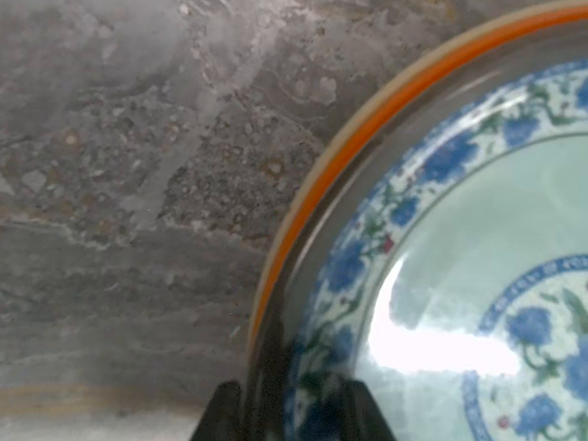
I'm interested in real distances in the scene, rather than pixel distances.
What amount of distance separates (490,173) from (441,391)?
48mm

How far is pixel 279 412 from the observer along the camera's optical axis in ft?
0.295

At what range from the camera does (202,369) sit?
0.389 feet

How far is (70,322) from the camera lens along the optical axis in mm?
111

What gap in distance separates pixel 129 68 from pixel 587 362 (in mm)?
125

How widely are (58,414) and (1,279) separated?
1.39 inches

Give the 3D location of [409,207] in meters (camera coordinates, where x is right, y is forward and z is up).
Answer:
(0.023, 0.090, 0.003)

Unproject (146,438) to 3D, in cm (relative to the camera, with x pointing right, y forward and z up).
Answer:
(-3.8, 12.3, -5.1)

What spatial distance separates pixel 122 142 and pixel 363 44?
0.194 feet

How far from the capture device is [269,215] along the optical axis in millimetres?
108

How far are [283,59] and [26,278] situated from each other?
0.252 feet

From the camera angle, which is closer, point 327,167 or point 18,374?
point 327,167

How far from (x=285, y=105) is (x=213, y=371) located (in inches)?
2.59

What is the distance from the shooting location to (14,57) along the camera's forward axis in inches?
3.62

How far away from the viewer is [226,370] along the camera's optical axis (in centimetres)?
11.9

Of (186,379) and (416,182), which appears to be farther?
(186,379)

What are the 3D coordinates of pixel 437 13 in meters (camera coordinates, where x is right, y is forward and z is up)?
(0.033, 0.098, 0.045)

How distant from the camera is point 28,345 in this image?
0.112 metres

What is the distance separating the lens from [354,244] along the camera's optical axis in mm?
88

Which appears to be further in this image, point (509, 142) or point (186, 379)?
point (186, 379)

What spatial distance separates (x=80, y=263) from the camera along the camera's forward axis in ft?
0.351
